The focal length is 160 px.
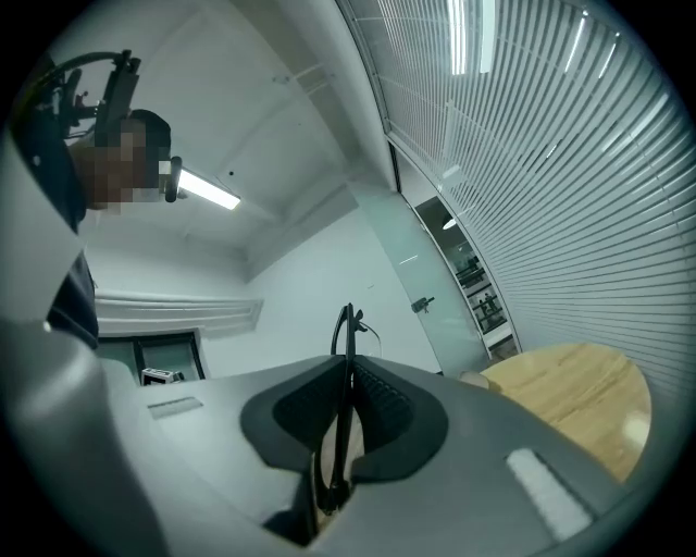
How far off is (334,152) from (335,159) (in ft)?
0.395

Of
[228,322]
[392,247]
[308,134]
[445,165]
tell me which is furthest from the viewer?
[228,322]

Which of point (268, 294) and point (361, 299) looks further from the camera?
point (268, 294)

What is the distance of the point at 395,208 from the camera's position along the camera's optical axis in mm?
1741

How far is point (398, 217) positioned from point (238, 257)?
3.111 meters

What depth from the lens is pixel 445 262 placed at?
179.0 cm

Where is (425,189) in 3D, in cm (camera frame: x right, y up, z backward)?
(107.5, 123.7, -207.4)

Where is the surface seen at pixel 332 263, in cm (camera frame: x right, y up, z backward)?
(-26.6, 17.4, -232.2)

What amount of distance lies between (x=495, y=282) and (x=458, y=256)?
104.78 inches

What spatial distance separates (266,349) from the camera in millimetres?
2602

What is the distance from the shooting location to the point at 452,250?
312.8 cm

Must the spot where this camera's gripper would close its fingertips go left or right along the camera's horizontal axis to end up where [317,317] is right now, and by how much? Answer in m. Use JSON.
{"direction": "left", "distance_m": 0.484}

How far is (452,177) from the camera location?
76.0 cm

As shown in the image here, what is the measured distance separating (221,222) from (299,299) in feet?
6.292

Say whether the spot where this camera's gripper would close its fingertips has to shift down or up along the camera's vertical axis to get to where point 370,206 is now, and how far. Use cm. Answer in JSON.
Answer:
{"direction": "up", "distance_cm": 71.5}

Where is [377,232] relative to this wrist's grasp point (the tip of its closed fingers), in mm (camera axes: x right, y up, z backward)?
(234, 419, -1226)

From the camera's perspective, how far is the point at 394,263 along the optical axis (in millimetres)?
1255

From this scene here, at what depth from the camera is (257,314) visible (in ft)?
9.052

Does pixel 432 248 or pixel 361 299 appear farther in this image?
pixel 361 299

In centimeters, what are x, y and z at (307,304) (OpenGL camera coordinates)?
(-65.4, -42.2, -239.0)

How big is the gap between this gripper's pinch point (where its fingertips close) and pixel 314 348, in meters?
2.442

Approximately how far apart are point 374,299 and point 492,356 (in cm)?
163.8

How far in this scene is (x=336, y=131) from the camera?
185.8 cm

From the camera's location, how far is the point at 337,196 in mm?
2433

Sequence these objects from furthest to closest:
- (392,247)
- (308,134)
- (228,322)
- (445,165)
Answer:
(228,322) → (308,134) → (392,247) → (445,165)

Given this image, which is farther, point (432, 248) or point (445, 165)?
point (432, 248)

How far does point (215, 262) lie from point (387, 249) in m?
3.013
